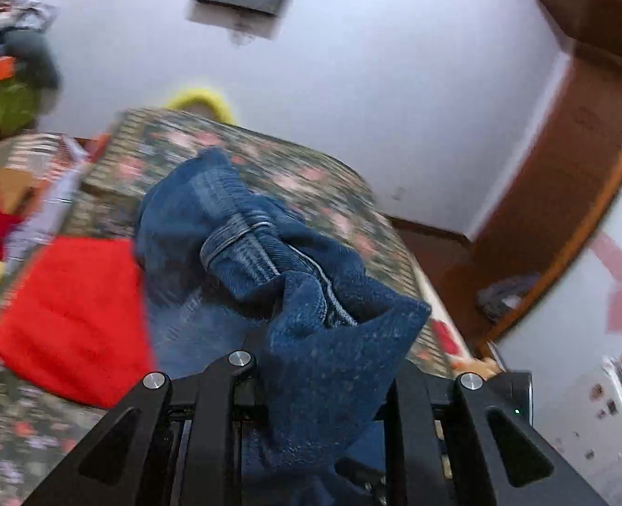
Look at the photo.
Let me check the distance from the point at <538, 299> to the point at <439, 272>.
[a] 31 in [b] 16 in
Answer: [a]
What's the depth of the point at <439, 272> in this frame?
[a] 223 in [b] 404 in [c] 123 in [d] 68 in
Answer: [d]
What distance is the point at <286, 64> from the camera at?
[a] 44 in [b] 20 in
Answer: [a]
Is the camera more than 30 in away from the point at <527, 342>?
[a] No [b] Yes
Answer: [b]
